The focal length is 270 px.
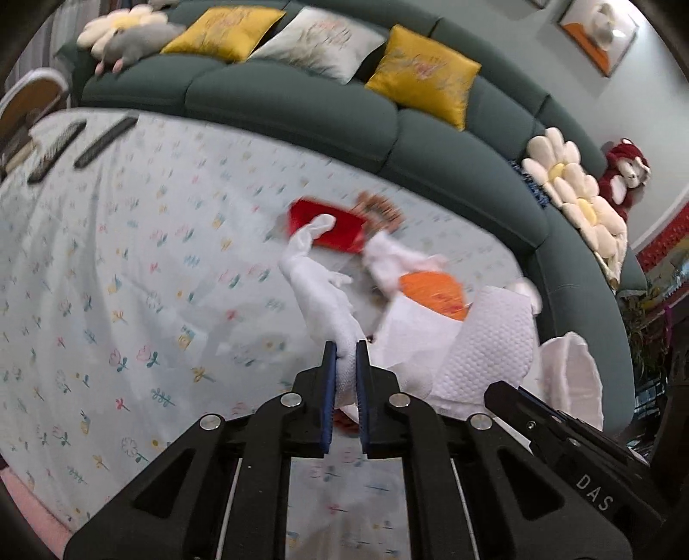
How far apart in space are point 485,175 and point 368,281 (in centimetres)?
74.2

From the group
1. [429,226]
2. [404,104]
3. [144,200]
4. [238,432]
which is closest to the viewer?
[238,432]

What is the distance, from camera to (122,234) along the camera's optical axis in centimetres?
21.2

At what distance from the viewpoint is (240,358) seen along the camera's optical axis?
0.204m

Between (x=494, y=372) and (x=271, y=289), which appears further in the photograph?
(x=271, y=289)

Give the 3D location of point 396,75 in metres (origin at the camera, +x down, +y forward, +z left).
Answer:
(-0.809, 0.811, -0.203)

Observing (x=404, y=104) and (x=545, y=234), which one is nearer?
(x=545, y=234)

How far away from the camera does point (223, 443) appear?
0.061 meters

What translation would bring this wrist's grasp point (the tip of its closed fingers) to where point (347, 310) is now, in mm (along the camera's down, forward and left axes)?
(-19, 7, -1)

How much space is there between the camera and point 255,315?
0.230 metres

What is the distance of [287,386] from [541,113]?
5.520 feet

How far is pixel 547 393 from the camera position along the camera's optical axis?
11.45 inches

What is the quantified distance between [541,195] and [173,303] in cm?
131.4

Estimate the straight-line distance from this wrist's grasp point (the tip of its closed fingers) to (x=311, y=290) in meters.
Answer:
0.035

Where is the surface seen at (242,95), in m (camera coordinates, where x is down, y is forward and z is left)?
(-0.552, 0.613, 0.310)

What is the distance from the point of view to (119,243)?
205mm

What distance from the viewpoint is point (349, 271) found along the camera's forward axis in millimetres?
294

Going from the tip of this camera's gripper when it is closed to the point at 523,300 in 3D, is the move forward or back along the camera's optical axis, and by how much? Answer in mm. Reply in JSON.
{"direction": "forward", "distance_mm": 22}

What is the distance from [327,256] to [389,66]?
100.3cm

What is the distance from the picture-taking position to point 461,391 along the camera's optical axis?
13.6 cm

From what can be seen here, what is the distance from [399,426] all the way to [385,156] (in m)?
0.776

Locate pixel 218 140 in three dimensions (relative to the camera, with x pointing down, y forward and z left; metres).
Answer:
(-0.219, 0.341, 0.200)

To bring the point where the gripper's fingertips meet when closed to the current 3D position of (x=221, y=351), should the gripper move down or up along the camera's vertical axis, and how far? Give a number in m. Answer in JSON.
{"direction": "down", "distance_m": 0.026}

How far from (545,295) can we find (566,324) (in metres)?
0.145

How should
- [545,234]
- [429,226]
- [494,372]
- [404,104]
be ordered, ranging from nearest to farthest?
[494,372] → [429,226] → [545,234] → [404,104]

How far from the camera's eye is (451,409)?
0.142 metres

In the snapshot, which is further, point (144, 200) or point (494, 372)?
point (144, 200)
